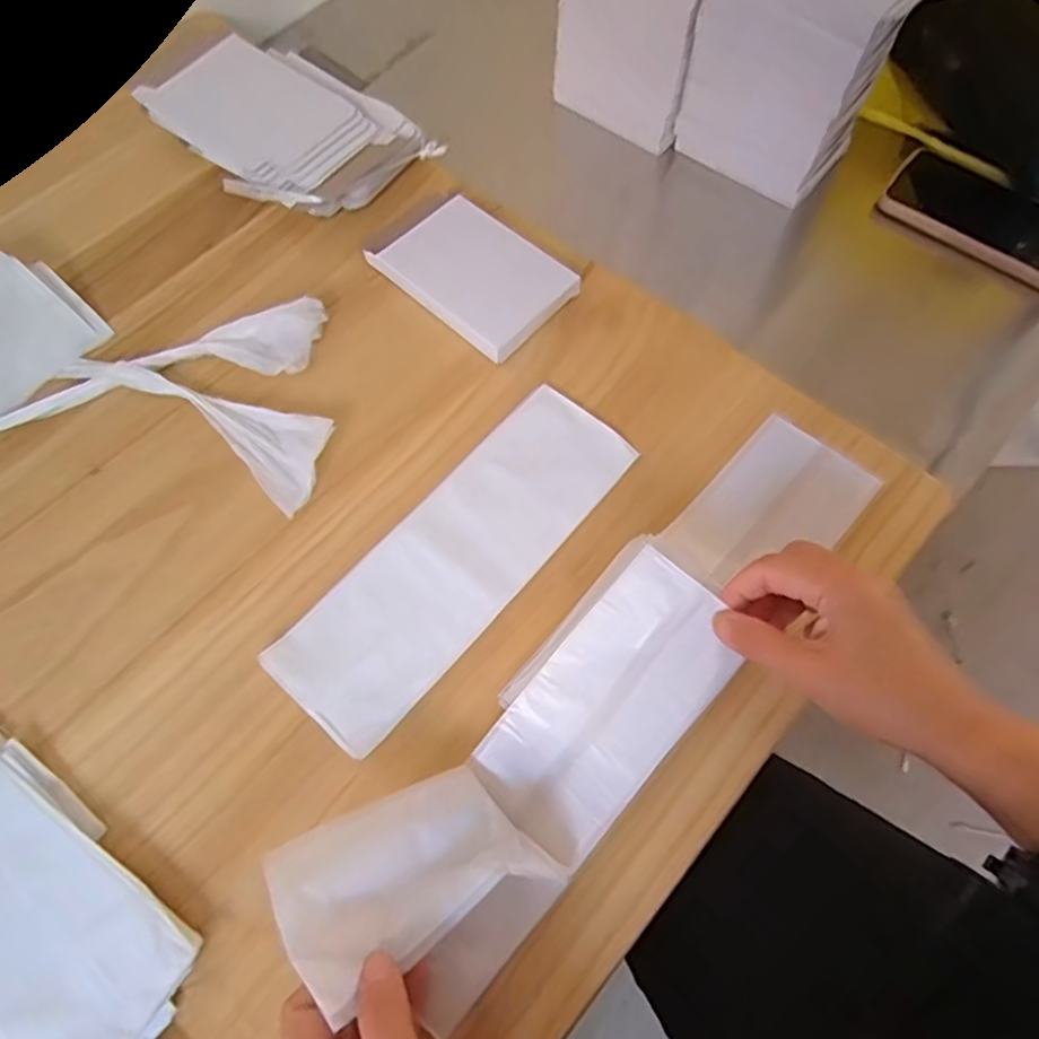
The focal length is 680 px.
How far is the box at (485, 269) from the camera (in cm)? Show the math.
Opposite edges: (364, 252), (580, 285)
Real size ≈ 15.8 cm
Apparent size = √((580 - 364)² + (285 - 252)²) = 219 px
Depth = focal length × real size / apparent size = 680 × 15.8 / 219 = 49.1 cm
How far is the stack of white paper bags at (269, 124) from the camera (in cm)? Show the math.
Opposite edges: (133, 91), (444, 152)
Real size ≈ 25.7 cm
Apparent size = √((444 - 133)² + (152 - 91)²) = 317 px
Depth = focal length × real size / apparent size = 680 × 25.7 / 317 = 55.1 cm
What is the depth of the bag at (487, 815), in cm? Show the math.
Opposite edges: (297, 971), (722, 605)
Real size ≈ 27.8 cm
Apparent size = √((722 - 297)² + (971 - 605)²) = 561 px
Depth = focal length × real size / apparent size = 680 × 27.8 / 561 = 33.7 cm
